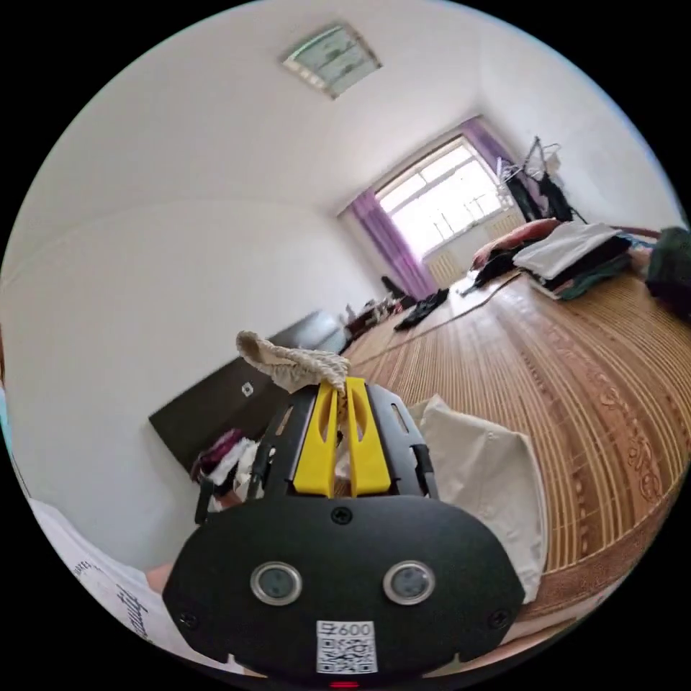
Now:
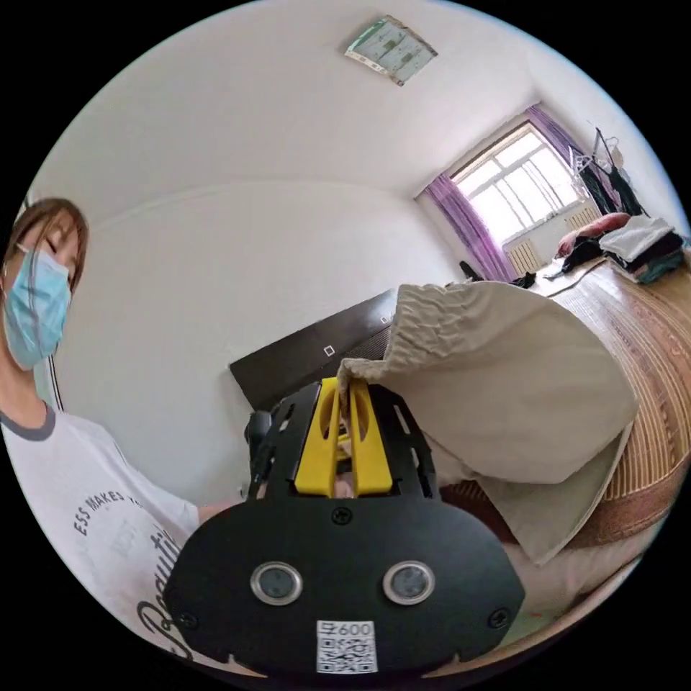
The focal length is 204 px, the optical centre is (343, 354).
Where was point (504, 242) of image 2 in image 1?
[424, 255]
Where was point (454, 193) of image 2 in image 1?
[377, 209]
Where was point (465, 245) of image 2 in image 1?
[385, 261]
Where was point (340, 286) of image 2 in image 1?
[259, 316]
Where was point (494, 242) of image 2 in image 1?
[413, 256]
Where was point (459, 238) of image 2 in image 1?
[380, 254]
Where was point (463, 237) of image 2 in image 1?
[384, 252]
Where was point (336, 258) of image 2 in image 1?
[253, 287]
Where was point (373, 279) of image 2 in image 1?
[293, 305]
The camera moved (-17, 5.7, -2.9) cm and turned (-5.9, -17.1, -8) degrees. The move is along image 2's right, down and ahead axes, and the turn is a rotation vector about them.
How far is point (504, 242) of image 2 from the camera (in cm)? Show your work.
In image 1: (424, 255)
Lens distortion: too large to triangulate
Depth ≈ 339.2 cm
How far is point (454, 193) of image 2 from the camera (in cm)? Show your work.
In image 1: (377, 209)
Lens distortion: too large to triangulate
Depth ≈ 347.5 cm
